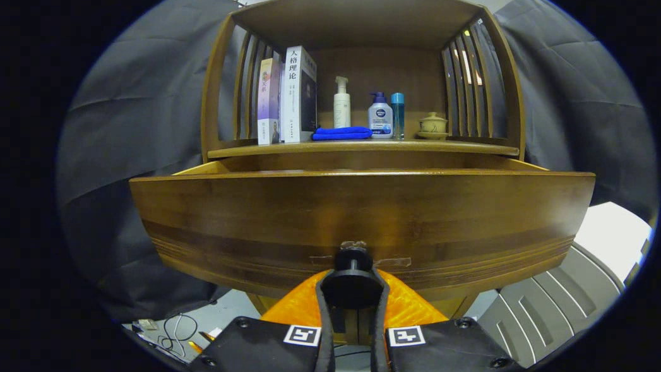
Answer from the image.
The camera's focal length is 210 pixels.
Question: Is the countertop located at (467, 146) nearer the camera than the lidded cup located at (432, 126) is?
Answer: yes

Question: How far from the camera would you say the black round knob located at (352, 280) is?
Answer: Roughly 4.2 inches from the viewpoint.

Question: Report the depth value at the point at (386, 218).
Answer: It's 5.1 inches away.

